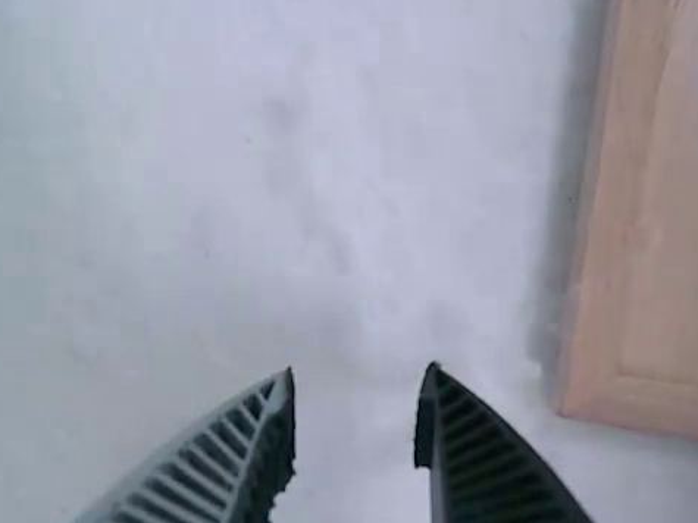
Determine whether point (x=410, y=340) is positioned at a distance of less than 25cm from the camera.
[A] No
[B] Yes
B
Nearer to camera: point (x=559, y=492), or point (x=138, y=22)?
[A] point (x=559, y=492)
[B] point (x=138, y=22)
A
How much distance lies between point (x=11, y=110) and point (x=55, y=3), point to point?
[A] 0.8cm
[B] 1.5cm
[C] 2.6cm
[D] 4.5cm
C
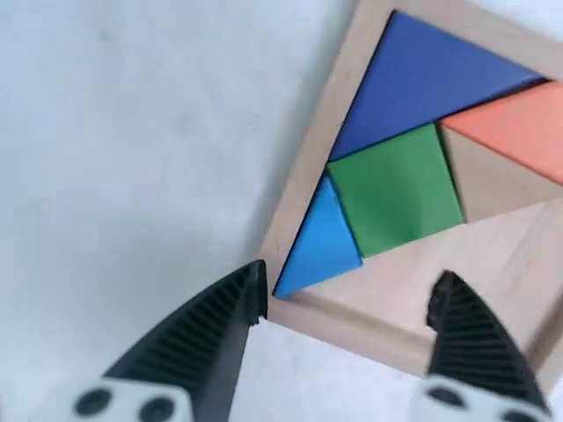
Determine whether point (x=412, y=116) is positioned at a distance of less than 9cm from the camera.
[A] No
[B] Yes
A
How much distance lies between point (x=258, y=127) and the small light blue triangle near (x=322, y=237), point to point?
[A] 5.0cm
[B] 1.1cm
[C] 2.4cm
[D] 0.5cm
A
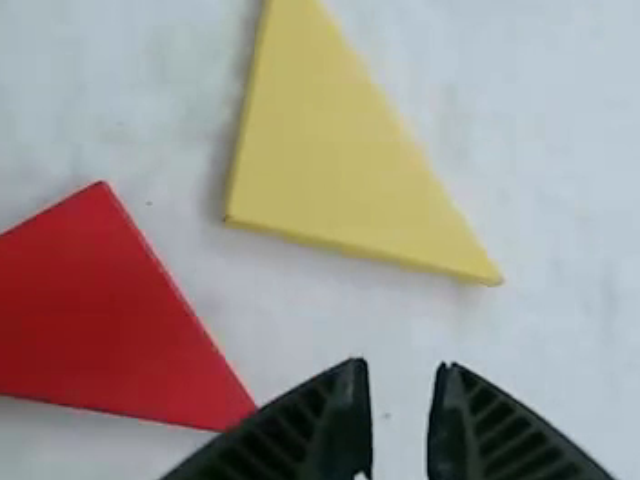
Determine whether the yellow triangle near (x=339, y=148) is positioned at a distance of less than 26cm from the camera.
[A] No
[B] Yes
B
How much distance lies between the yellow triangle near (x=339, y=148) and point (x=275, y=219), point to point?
2.2cm.
